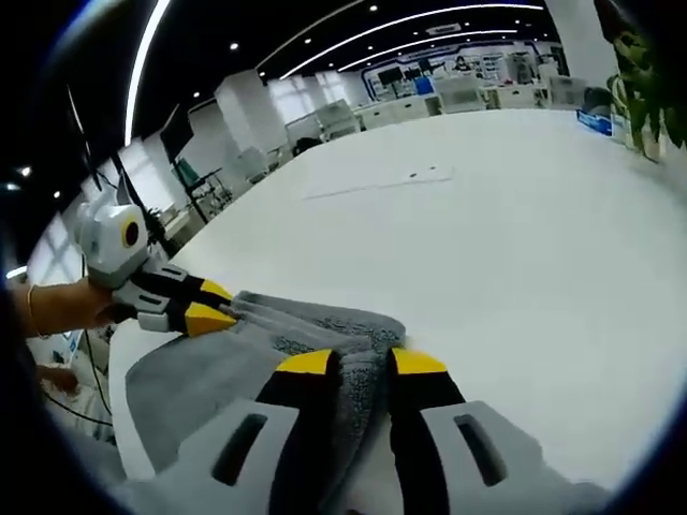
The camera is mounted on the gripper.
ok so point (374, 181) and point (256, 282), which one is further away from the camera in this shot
Point (374, 181)
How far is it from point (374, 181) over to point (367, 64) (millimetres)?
6903 mm
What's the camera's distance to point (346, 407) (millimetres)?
88 mm
